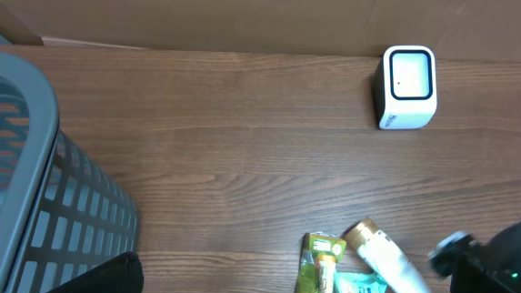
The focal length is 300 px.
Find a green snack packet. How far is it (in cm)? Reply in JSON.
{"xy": [324, 247], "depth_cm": 42.8}
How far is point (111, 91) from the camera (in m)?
0.532
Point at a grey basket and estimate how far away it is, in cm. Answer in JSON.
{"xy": [69, 221], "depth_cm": 25.7}
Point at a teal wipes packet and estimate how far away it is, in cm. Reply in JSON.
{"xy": [360, 287], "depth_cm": 41.5}
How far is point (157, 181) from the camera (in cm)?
47.9
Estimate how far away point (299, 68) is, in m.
0.572
